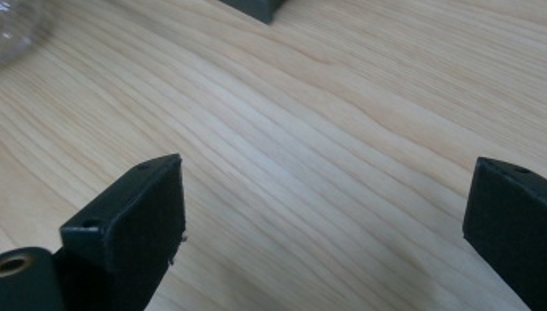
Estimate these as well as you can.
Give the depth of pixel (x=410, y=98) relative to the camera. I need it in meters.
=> It's 0.153 m away.
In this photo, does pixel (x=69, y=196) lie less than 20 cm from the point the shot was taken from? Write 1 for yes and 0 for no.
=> 1
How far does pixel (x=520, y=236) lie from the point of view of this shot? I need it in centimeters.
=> Roughly 7.2 cm.
